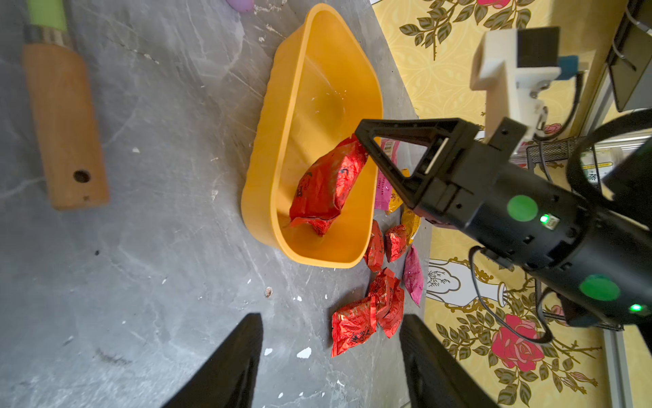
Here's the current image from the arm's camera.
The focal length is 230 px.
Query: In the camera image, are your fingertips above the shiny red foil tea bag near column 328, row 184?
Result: no
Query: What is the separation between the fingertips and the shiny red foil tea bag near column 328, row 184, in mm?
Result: 124mm
